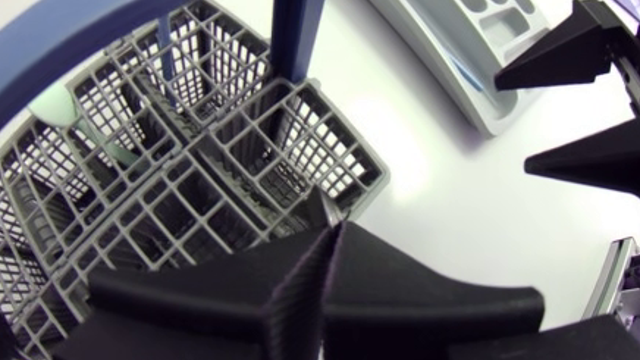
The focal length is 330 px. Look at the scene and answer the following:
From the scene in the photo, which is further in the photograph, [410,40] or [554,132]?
[554,132]

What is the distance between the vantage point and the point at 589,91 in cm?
43.3

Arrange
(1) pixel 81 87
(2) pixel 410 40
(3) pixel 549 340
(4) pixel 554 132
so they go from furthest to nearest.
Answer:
(4) pixel 554 132
(2) pixel 410 40
(1) pixel 81 87
(3) pixel 549 340

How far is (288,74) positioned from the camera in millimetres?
149

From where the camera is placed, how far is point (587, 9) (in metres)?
0.13

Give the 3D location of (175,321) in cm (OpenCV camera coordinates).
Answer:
(-2.1, 2.0, 4.1)

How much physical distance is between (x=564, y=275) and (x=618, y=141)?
295 millimetres

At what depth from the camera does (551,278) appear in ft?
0.99

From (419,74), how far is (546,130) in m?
0.20

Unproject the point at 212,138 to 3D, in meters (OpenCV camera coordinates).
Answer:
(-0.048, -0.017, 0.142)

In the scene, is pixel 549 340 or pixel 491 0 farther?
pixel 491 0

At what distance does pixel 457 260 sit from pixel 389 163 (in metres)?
0.11

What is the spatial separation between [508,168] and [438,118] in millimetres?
103

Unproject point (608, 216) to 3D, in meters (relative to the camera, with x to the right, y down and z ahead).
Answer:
(0.424, 0.070, 0.356)

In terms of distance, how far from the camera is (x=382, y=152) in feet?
0.98

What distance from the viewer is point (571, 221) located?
0.33 m

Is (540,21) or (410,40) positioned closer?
(410,40)

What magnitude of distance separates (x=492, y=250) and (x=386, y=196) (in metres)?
0.13

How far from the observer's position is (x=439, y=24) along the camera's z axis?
0.36m

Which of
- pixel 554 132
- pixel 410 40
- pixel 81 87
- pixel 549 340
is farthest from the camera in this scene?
pixel 554 132

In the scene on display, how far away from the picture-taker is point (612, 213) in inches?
14.25

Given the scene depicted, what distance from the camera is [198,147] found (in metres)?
0.14

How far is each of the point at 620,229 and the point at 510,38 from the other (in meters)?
0.35
